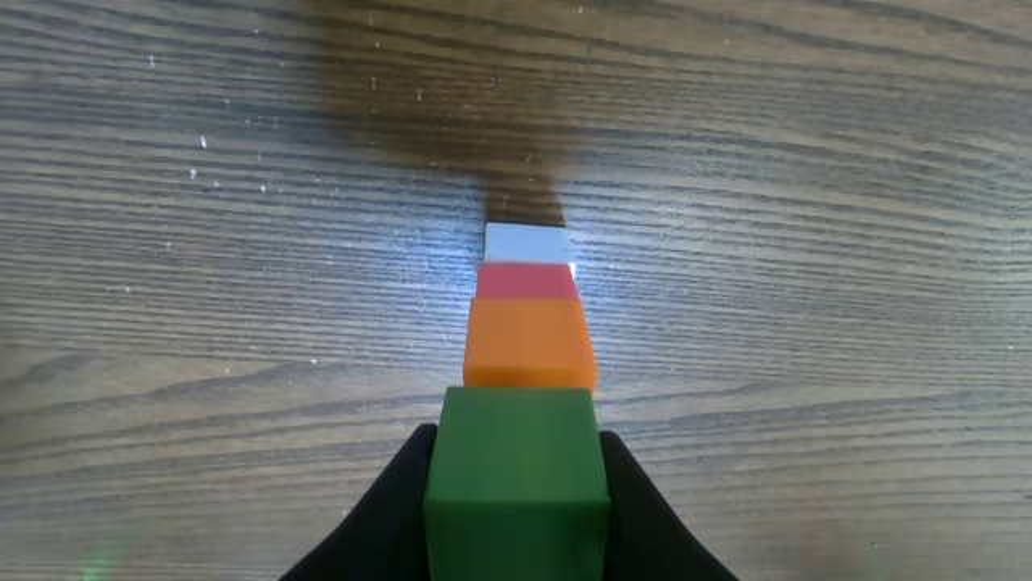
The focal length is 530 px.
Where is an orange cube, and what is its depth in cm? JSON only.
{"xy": [528, 339], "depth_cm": 11.1}
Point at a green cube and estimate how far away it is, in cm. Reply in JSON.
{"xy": [518, 493], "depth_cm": 7.6}
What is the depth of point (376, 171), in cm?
15.9
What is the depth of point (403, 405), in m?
0.203
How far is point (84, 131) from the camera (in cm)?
15.0
